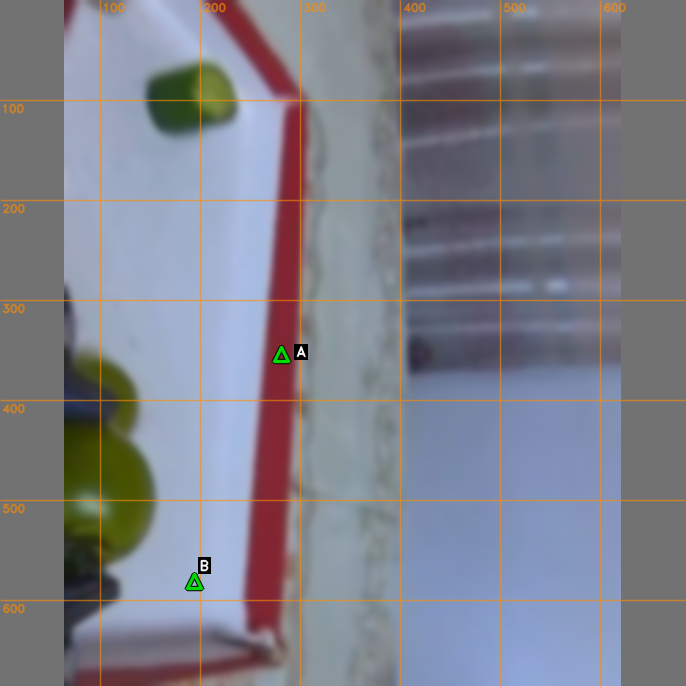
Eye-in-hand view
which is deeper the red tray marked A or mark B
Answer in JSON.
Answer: {"result": "red tray marked A"}
